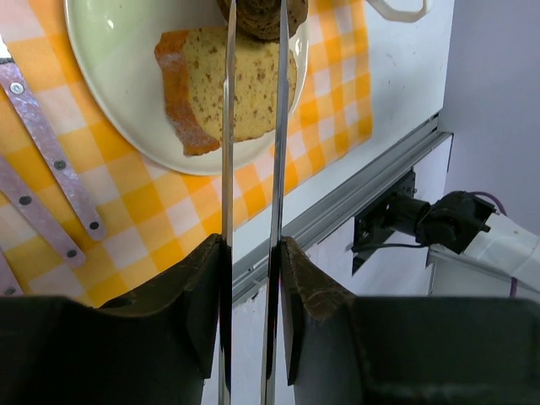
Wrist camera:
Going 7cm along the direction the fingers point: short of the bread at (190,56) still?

Yes.

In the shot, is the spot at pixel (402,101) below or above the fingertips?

Above.

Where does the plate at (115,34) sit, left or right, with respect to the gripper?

Left.

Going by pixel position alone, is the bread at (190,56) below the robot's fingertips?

No.

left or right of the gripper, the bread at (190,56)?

Left.

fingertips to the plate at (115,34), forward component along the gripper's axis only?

13cm.

